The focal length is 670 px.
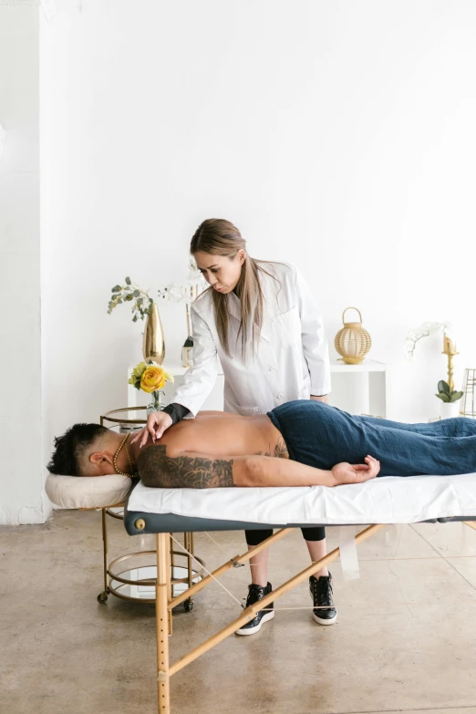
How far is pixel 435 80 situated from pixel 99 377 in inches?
96.0

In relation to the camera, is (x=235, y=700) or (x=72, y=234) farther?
(x=72, y=234)

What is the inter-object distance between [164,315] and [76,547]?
1306 millimetres

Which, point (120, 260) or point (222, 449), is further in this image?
point (120, 260)

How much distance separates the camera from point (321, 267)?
12.0ft

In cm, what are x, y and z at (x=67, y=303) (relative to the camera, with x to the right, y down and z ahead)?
(-90, -29, 356)

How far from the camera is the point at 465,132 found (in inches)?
145

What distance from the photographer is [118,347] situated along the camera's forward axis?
359cm

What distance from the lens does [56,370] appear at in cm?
354

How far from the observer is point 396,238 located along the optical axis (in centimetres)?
368

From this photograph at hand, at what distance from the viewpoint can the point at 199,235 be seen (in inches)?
76.0

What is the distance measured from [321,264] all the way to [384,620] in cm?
199

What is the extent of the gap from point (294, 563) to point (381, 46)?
2.73 m

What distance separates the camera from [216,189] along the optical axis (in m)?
3.59

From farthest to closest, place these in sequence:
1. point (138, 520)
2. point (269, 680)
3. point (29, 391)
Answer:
point (29, 391) > point (269, 680) > point (138, 520)

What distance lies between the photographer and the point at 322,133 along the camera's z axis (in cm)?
362

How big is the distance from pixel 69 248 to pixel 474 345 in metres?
2.29

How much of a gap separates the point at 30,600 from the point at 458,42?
347 centimetres

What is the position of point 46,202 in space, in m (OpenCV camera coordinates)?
(-0.95, -0.76, 3.30)

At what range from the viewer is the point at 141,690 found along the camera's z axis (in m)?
1.79

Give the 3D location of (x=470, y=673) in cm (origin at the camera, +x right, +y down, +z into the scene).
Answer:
(64, 87, 185)

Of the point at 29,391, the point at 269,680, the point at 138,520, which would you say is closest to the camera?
the point at 138,520

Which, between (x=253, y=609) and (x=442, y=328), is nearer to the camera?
(x=253, y=609)
